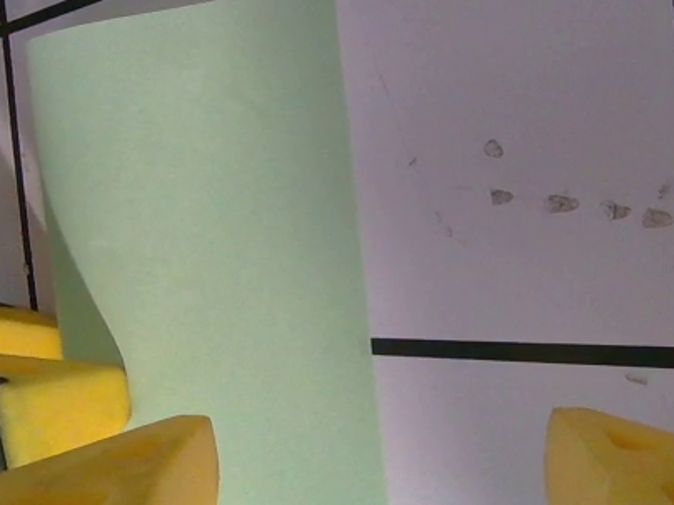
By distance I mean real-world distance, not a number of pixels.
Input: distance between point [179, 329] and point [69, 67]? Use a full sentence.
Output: Measured point to point, point [179, 329] and point [69, 67] are 3.4 inches apart.
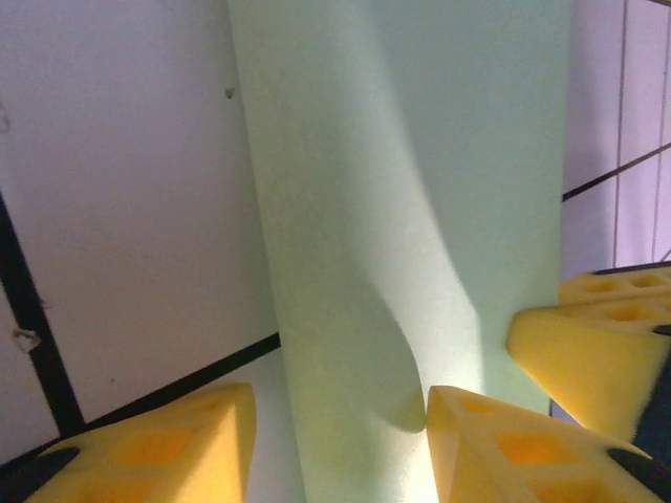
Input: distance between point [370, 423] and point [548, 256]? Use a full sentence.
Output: Measured point to point, point [370, 423] and point [548, 256] are 2.9 inches apart.
